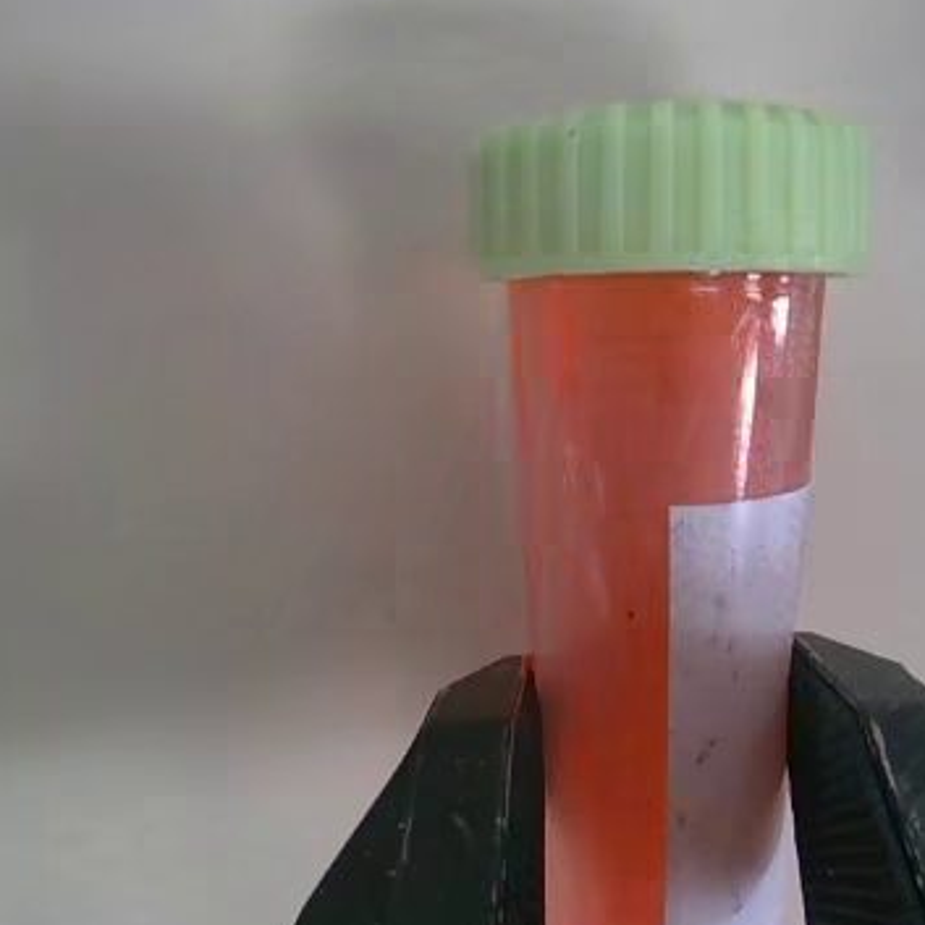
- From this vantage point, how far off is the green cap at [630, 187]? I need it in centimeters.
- about 7.5 cm
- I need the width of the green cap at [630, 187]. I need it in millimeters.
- about 11 mm
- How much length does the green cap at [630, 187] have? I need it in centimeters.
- about 3.0 cm
